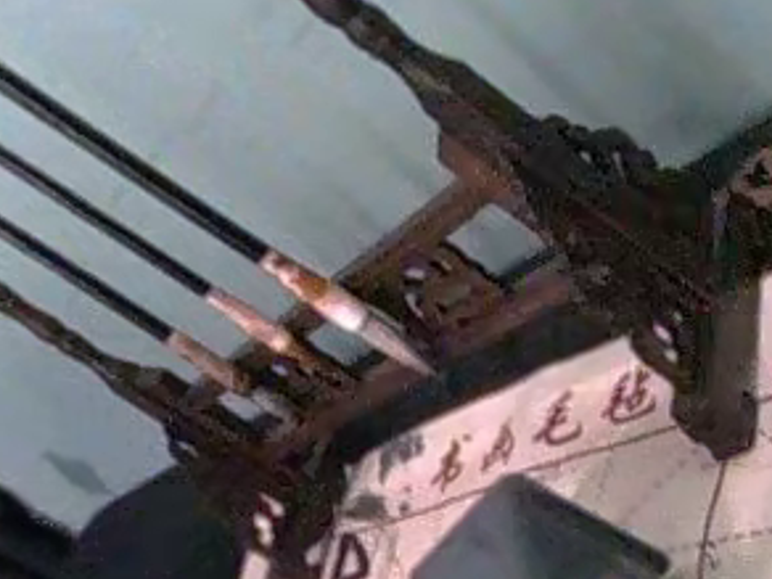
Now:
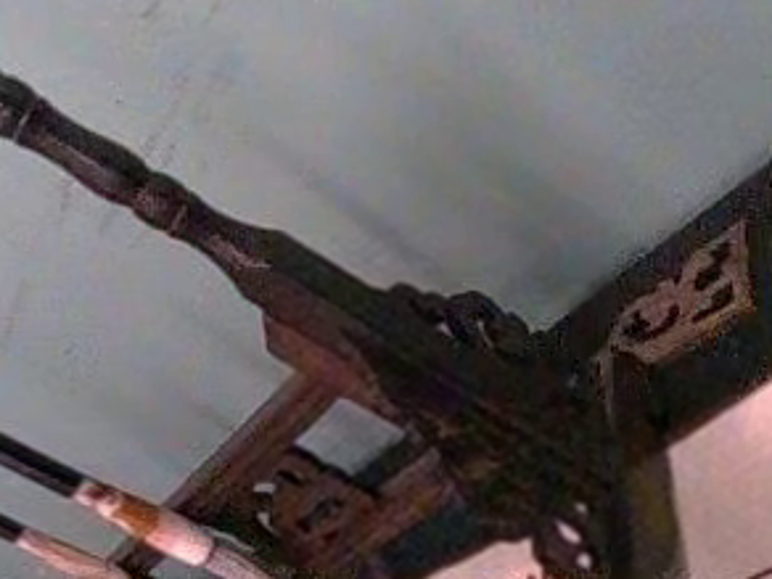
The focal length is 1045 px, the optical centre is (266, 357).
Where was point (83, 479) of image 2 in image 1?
[269, 250]
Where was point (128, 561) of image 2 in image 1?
[293, 323]
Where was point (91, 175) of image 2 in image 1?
[317, 1]
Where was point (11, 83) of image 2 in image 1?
out of view
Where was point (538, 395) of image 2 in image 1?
[656, 220]
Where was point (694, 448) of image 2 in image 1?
out of view
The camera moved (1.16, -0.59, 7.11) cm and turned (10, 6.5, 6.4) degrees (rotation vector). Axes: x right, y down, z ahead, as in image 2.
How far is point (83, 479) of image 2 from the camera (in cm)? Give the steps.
Match in image 1: (269, 250)
Lens distortion: small
Without the rotation = (269, 250) rotated by (-10, -6.5, -6.4) degrees = (148, 440)
Shift in x = 148 - 83 = 65 px
Pixels from centre = 148 - 266 = -118 px
Depth = (focal length × move right - pixels from centre × move ahead) / shift = (1045 × 1.16 - (-118) × 7.11) / 65 = (1212.2 - (-838.98)) / 65 = 2051.18 / 65 = 31.6 cm
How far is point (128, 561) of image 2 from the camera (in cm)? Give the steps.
Match in image 1: (293, 323)
Lens distortion: small
Without the rotation = (293, 323) rotated by (-10, -6.5, -6.4) degrees = (180, 510)
Shift in x = 180 - 128 = 52 px
Pixels from centre = 180 - 266 = -86 px
Depth = (focal length × move right - pixels from centre × move ahead) / shift = (1045 × 1.16 - (-86) × 7.11) / 52 = (1212.2 - (-611.46)) / 52 = 1823.66 / 52 = 35.1 cm
